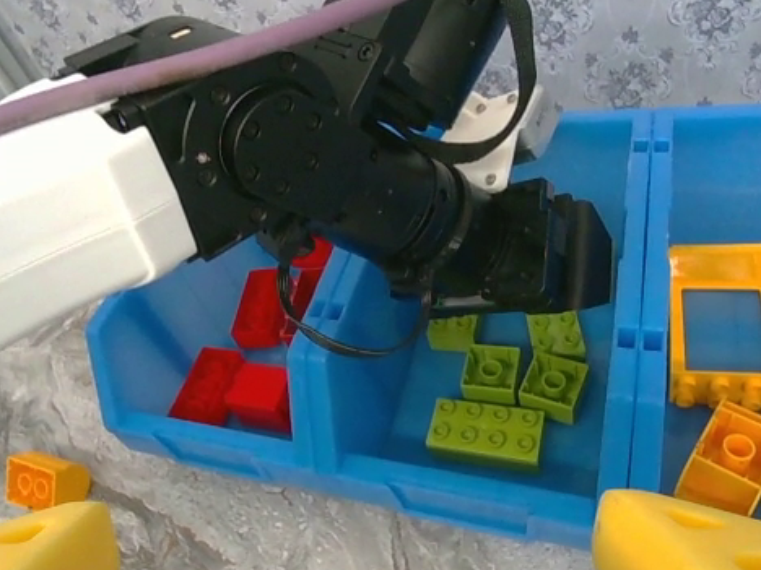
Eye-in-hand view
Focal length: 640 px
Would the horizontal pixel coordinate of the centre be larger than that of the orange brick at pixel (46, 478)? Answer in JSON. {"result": "yes"}
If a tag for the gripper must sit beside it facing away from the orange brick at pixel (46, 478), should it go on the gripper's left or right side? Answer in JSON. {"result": "right"}
